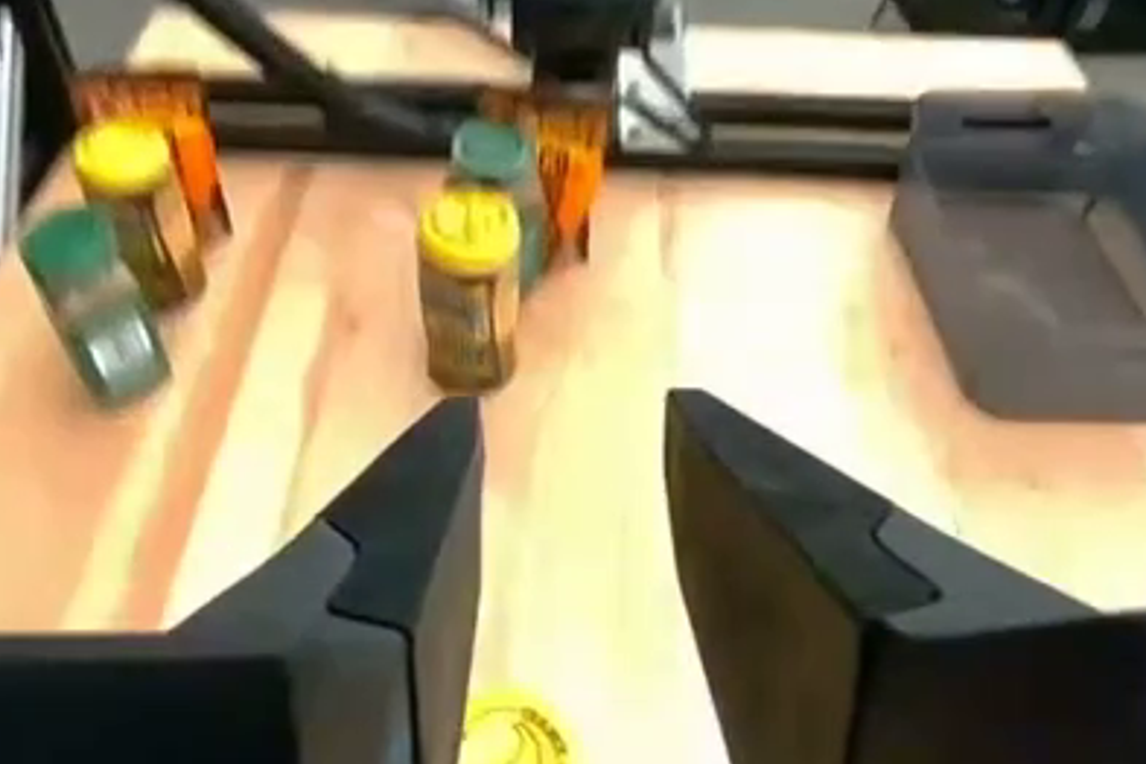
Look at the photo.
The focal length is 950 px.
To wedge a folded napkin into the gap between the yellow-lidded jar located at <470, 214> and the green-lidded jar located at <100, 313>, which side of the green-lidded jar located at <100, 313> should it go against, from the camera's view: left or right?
right
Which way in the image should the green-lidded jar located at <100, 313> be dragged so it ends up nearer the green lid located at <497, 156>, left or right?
right
